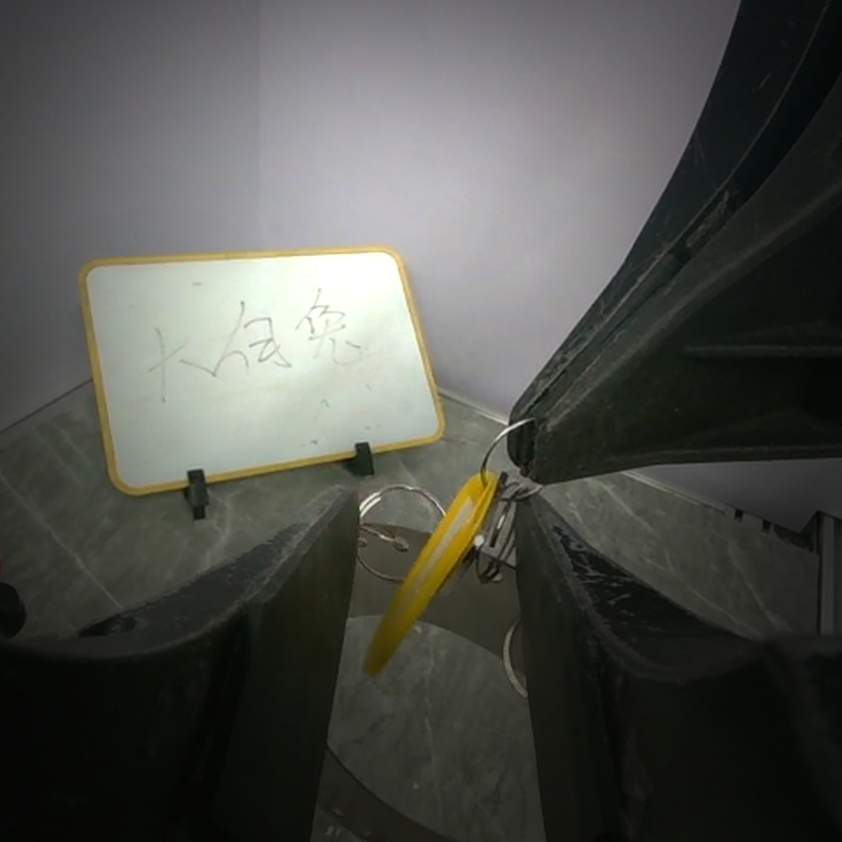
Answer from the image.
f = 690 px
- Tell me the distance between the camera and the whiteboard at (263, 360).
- Approximately 24.7 inches.
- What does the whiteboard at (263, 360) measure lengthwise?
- Approximately 11.8 inches.
